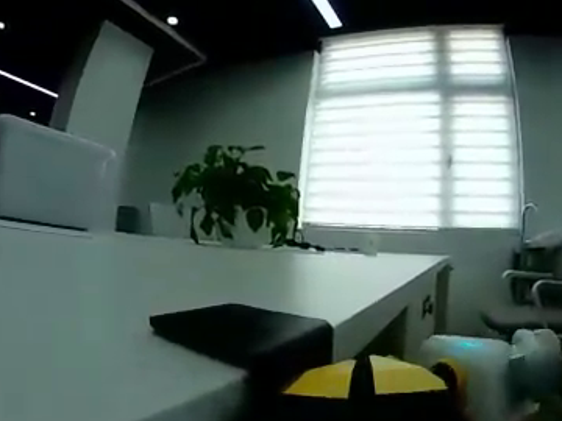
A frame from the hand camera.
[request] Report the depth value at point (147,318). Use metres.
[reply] Roughly 0.123 metres.
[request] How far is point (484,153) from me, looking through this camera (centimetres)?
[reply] Roughly 199.2 centimetres from the viewpoint.
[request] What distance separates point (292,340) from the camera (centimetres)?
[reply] Looks like 9.9 centimetres.
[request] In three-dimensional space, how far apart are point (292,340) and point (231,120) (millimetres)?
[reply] 3194 millimetres or so.
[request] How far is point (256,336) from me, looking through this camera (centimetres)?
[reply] Its depth is about 10.0 centimetres.
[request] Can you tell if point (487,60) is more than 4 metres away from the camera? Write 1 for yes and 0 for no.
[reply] 0
